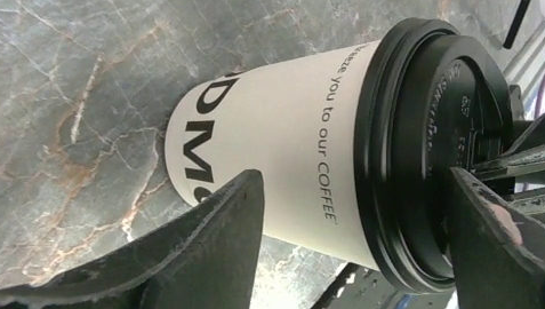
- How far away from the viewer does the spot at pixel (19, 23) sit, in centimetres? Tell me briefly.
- 18 cm from the camera.
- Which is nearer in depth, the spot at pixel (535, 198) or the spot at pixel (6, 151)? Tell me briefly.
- It looks like the spot at pixel (535, 198) is nearer.
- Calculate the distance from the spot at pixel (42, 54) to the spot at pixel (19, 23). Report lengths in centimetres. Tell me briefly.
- Looks like 1 cm.
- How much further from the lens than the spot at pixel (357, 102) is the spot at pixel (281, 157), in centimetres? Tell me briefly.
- Roughly 2 cm farther from the camera.
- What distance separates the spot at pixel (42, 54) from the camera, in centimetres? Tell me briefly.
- About 18 cm.
